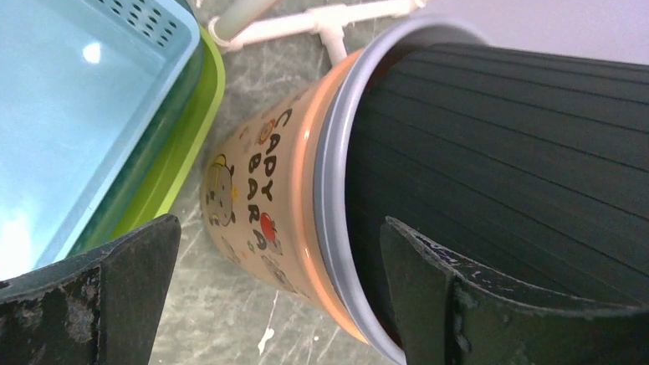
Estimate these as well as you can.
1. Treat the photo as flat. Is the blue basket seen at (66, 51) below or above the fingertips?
above
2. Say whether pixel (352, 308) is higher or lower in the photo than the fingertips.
lower
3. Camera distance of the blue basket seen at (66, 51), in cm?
31.8
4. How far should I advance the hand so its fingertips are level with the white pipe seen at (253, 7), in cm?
25.1
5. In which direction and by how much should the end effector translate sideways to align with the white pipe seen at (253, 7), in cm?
left: 3.3
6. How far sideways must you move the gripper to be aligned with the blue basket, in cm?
left: 19.8
